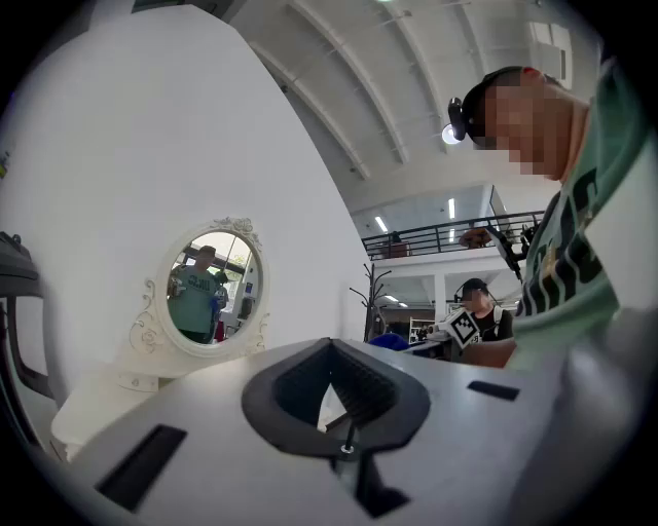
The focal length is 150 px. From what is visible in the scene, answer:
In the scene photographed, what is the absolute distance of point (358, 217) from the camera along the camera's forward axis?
19.004ft

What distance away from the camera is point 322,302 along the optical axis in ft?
4.096

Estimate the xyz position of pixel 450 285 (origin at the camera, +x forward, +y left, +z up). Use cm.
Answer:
(324.6, -301.5, -56.5)

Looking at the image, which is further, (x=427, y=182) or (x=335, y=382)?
(x=427, y=182)

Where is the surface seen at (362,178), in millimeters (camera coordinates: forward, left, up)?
(5451, -1275, 3244)

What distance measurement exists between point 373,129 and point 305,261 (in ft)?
18.104

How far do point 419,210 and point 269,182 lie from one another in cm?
569.4

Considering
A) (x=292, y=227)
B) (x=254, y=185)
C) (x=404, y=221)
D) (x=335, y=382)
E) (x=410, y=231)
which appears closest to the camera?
(x=335, y=382)

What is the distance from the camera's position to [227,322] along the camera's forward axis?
2.248 ft

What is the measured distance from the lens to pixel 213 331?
0.618 m

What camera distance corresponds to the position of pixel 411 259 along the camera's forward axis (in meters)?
3.491

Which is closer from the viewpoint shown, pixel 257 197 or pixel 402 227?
pixel 257 197

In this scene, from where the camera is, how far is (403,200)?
480.5 cm

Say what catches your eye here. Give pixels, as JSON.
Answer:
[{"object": "mirror", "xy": [211, 293]}]

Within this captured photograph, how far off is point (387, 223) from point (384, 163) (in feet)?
7.351

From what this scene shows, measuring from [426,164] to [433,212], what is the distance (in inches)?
68.10

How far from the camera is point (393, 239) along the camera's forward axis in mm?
4271

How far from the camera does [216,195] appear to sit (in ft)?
2.196
